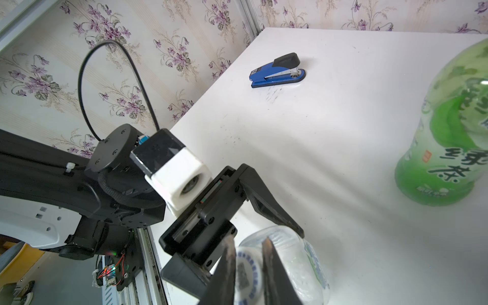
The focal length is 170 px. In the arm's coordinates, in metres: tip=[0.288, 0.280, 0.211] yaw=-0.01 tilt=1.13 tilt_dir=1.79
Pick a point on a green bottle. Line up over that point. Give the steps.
Green bottle: at (443, 163)
Spot straight below the gripper: (247, 249)
Error right in the picture ≈ 0.153 m
Error up in the picture ≈ 0.072 m
Picture right, in the arm's axes = (cos(yaw), sin(yaw)) = (cos(-0.01), sin(-0.01)) = (1.000, -0.010)
Picture up, in the arm's axes = (-sin(yaw), cos(yaw)) = (0.010, 1.000)
Move = error right × picture right + error up × picture up = 0.153 × (1.000, -0.010) + 0.072 × (0.010, 1.000) = (0.154, 0.070) m
Target = tip + move = (0.288, 0.280) + (0.154, 0.070) = (0.442, 0.350) m
Distance to move = √(0.154² + 0.070²) = 0.169 m
Lined up to begin with (within 0.02 m)? 0.169 ≥ 0.02, so no
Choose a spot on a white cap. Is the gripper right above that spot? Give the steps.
White cap: at (248, 294)
Spot straight below the gripper: (247, 249)
Error right in the picture ≈ 0.000 m
Error up in the picture ≈ -0.019 m
Picture right, in the arm's axes = (cos(yaw), sin(yaw)) = (cos(-0.01), sin(-0.01)) = (1.000, -0.010)
Picture up, in the arm's axes = (-sin(yaw), cos(yaw)) = (0.010, 1.000)
Move = error right × picture right + error up × picture up = 0.000 × (1.000, -0.010) + (-0.019) × (0.010, 1.000) = (0.000, -0.019) m
Target = tip + move = (0.288, 0.280) + (0.000, -0.019) = (0.288, 0.261) m
Distance to move = √(0.000² + (-0.019)²) = 0.019 m
Lined up (within 0.02 m)? 0.019 < 0.02, so yes
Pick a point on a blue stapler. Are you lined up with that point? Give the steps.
Blue stapler: at (278, 72)
Spot straight below the gripper: (247, 249)
Error right in the picture ≈ 0.010 m
Error up in the picture ≈ 0.401 m
Picture right, in the arm's axes = (cos(yaw), sin(yaw)) = (cos(-0.01), sin(-0.01)) = (1.000, -0.010)
Picture up, in the arm's axes = (-sin(yaw), cos(yaw)) = (0.010, 1.000)
Move = error right × picture right + error up × picture up = 0.010 × (1.000, -0.010) + 0.401 × (0.010, 1.000) = (0.014, 0.401) m
Target = tip + move = (0.288, 0.280) + (0.014, 0.401) = (0.302, 0.681) m
Distance to move = √(0.014² + 0.401²) = 0.401 m
Lined up (within 0.02 m)? 0.401 ≥ 0.02, so no
